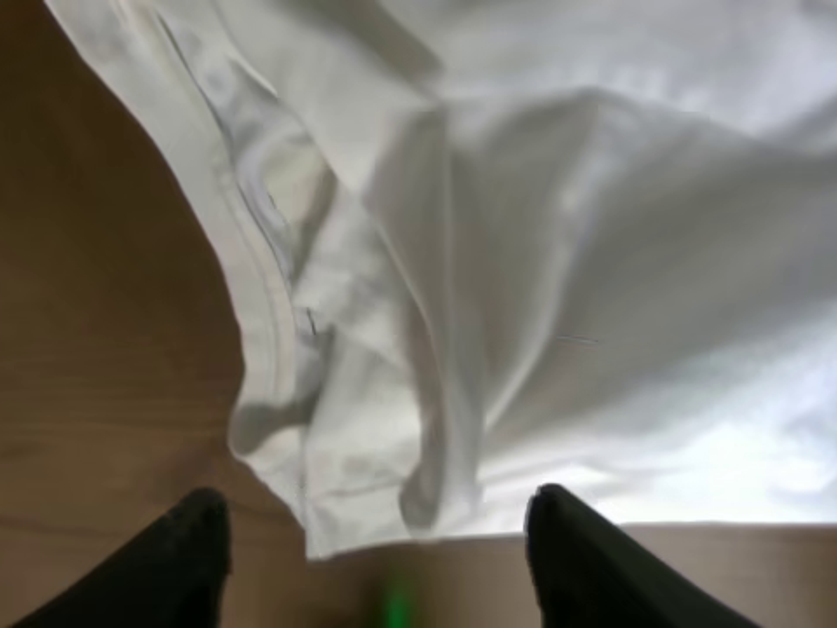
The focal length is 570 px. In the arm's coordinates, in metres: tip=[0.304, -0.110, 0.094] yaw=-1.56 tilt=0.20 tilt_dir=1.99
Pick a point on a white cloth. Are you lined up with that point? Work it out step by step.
White cloth: at (562, 208)
Going straight down, the gripper lands at: (434, 261)
Error right in the image ~ 0.036 m
Error up in the image ~ 0.021 m
Image right, in the arm's axes = (cos(yaw), sin(yaw)) = (cos(-1.56), sin(-1.56)) = (0.011, -1.000)
Image up, in the arm's axes = (-sin(yaw), cos(yaw)) = (1.000, 0.011)
Move = error right * image right + error up * image up = 0.036 * (0.011, -1.000) + 0.021 * (1.000, 0.011) = (0.021, -0.036) m
Target = tip + move = (0.304, -0.110) + (0.021, -0.036) = (0.325, -0.146) m
Length of the move = sqrt(0.021**2 + (-0.036)**2) = 0.042 m
Lined up (within 0.02 m)? 0.042 >= 0.02, so no
